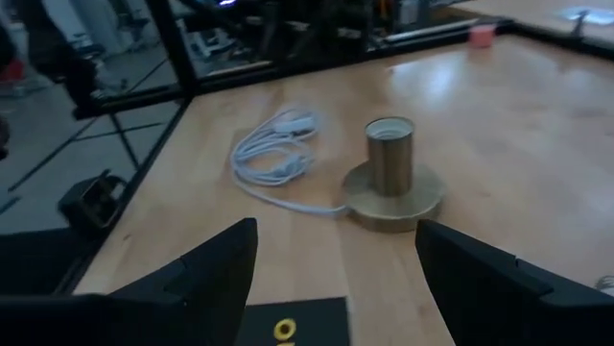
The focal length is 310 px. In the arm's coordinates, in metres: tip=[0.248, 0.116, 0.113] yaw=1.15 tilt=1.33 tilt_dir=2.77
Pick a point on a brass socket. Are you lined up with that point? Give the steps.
Brass socket: at (393, 178)
Where the gripper would land if lowered straight down: below the image
Error right in the image ~ 0.048 m
Error up in the image ~ 0.147 m
Image right, in the arm's axes = (cos(yaw), sin(yaw)) = (cos(1.15), sin(1.15)) = (0.408, 0.913)
Image up, in the arm's axes = (-sin(yaw), cos(yaw)) = (-0.913, 0.408)
Move = error right * image right + error up * image up = 0.048 * (0.408, 0.913) + 0.147 * (-0.913, 0.408) = (-0.115, 0.104) m
Target = tip + move = (0.248, 0.116) + (-0.115, 0.104) = (0.133, 0.220) m
Length of the move = sqrt((-0.115)**2 + 0.104**2) = 0.155 m
Lined up (within 0.02 m)? 0.155 >= 0.02, so no
